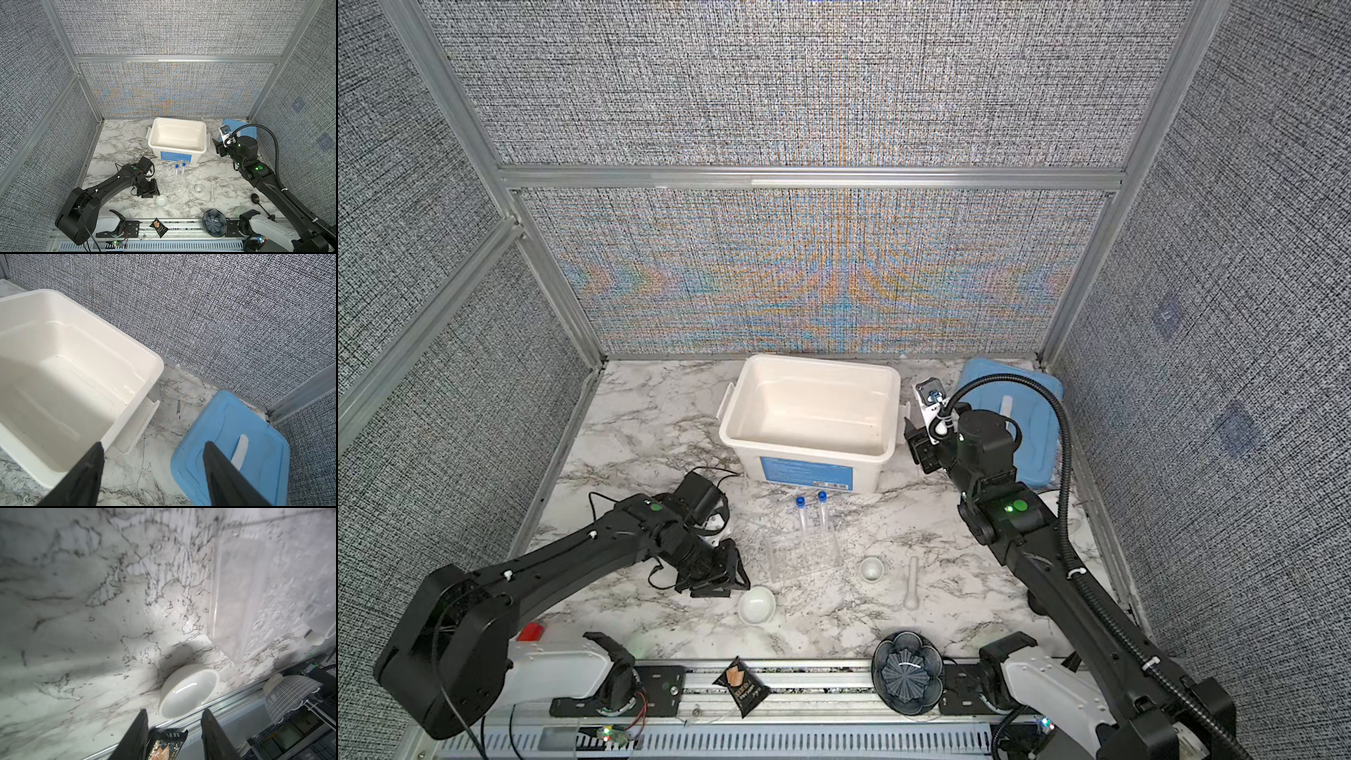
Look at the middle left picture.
Euclidean distance to the open white bin at 155,363 from fingertips: 218mm
